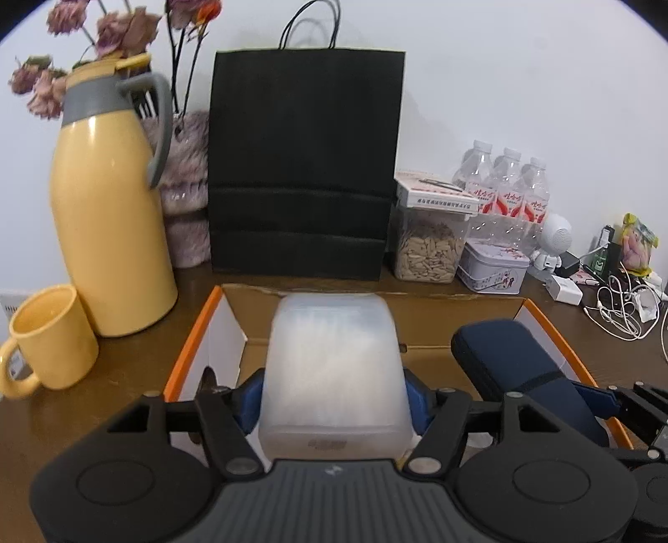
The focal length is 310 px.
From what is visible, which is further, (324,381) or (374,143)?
(374,143)

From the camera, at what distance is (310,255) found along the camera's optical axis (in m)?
0.439

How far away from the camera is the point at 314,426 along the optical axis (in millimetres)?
108

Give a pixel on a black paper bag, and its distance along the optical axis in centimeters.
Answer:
(305, 167), 37.9 centimeters

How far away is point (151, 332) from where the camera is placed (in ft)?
1.057

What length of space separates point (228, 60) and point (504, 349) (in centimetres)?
44.5

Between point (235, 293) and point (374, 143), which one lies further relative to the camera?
point (374, 143)

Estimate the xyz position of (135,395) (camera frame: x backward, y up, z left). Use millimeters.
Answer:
(-244, -90, 193)

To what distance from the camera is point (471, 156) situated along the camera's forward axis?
44.7 cm

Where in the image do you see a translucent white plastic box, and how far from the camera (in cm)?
[334, 359], 12.9 cm

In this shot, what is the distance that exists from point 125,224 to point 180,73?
1.048 ft

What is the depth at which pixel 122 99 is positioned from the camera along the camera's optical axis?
0.704 feet

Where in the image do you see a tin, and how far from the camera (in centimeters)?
(493, 267), 42.8 centimeters

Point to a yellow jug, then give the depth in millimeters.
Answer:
(109, 209), 243 millimeters

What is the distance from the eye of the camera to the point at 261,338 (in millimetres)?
317

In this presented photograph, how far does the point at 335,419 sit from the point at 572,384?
0.159m

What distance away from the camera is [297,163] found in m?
0.376

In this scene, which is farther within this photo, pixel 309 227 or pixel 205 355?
pixel 309 227

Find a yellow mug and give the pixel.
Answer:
(50,334)

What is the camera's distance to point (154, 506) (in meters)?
0.042

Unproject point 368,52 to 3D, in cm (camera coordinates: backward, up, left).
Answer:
(-29.1, 30.8, -4.2)

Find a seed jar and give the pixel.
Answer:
[426,247]

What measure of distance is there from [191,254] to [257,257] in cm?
11.3
